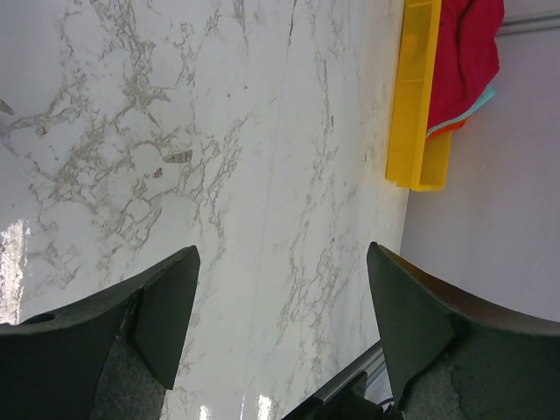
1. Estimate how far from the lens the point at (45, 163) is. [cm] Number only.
18.1
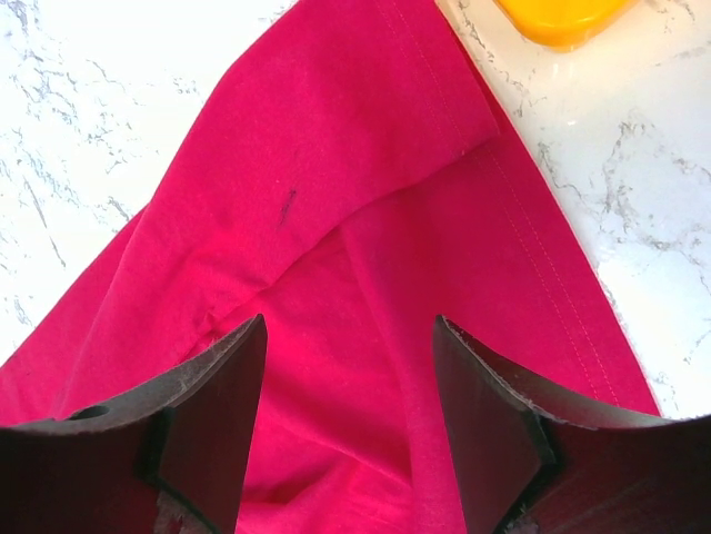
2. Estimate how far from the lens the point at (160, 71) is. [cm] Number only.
27.4
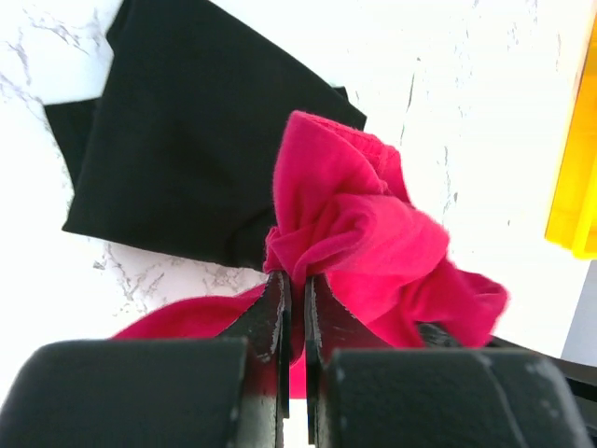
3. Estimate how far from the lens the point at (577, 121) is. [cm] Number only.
54.6
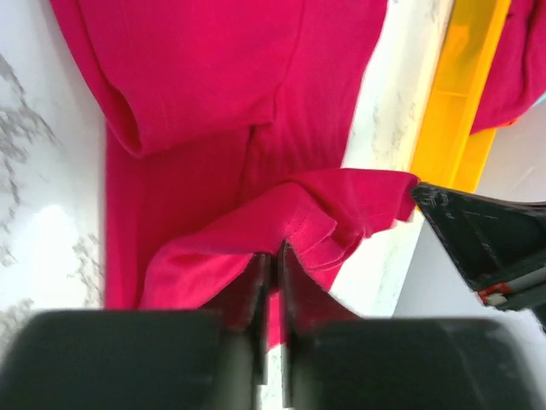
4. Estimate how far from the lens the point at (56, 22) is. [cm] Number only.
12.3
